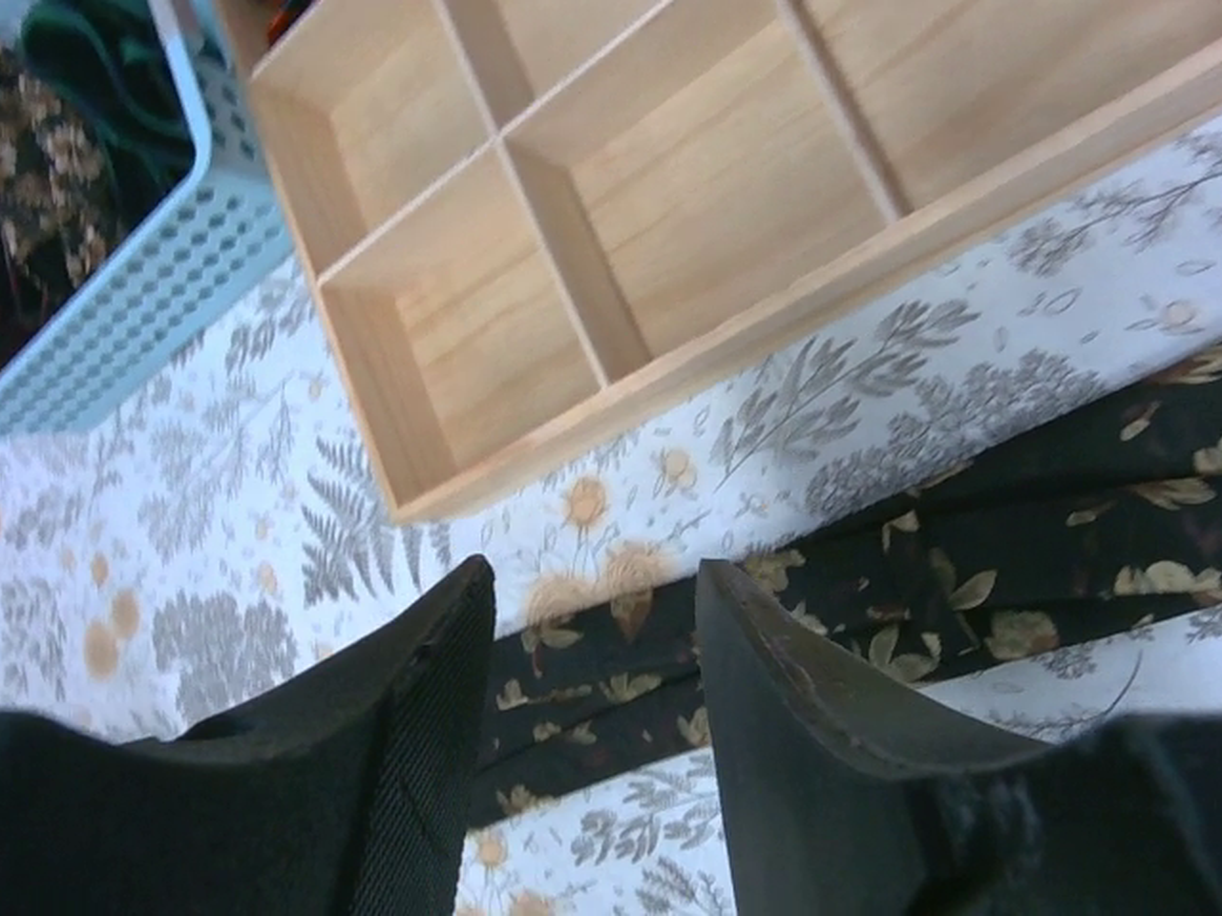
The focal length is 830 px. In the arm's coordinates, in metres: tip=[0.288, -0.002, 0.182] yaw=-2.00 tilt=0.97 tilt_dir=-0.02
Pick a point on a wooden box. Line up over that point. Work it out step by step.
Wooden box: pixel (608, 186)
Where the gripper would land: (841, 508)
Gap right in the image ≈ -0.093 m
Gap up in the image ≈ 0.130 m
Image right, in the arm's axes = (cos(yaw), sin(yaw)) = (cos(-2.00), sin(-2.00)) = (-0.416, -0.909)
Image up, in the arm's axes = (-sin(yaw), cos(yaw)) = (0.909, -0.416)
Move = gap right × image right + gap up × image up = -0.093 × (-0.416, -0.909) + 0.130 × (0.909, -0.416) = (0.157, 0.030) m
Goal = tip + move = (0.288, -0.002) + (0.157, 0.030) = (0.445, 0.028) m
Length of the move = √(0.157² + 0.030²) = 0.160 m
Lined up already (within 0.02 m)? 0.160 ≥ 0.02, so no
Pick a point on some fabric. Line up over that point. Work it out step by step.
Fabric: pixel (1209, 491)
Where the gripper would land: (841, 508)
Gap right in the image ≈ 0.109 m
Gap up in the image ≈ 0.008 m
Image right, in the arm's axes = (cos(yaw), sin(yaw)) = (cos(-2.00), sin(-2.00)) = (-0.416, -0.909)
Image up, in the arm's axes = (-sin(yaw), cos(yaw)) = (0.909, -0.416)
Move = gap right × image right + gap up × image up = 0.109 × (-0.416, -0.909) + 0.008 × (0.909, -0.416) = (-0.038, -0.102) m
Goal = tip + move = (0.288, -0.002) + (-0.038, -0.102) = (0.250, -0.104) m
Length of the move = √((-0.038)² + (-0.102)²) = 0.109 m
Lined up already (within 0.02 m)? 0.109 ≥ 0.02, so no
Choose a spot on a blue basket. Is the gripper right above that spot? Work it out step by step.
Blue basket: pixel (209, 243)
Where the gripper would land: (841, 508)
Gap right in the image ≈ -0.285 m
Gap up in the image ≈ 0.123 m
Image right, in the arm's axes = (cos(yaw), sin(yaw)) = (cos(-2.00), sin(-2.00)) = (-0.416, -0.909)
Image up, in the arm's axes = (-sin(yaw), cos(yaw)) = (0.909, -0.416)
Move = gap right × image right + gap up × image up = -0.285 × (-0.416, -0.909) + 0.123 × (0.909, -0.416) = (0.230, 0.208) m
Goal = tip + move = (0.288, -0.002) + (0.230, 0.208) = (0.518, 0.206) m
Length of the move = √(0.230² + 0.208²) = 0.310 m
Lined up (within 0.02 m)? 0.310 ≥ 0.02, so no
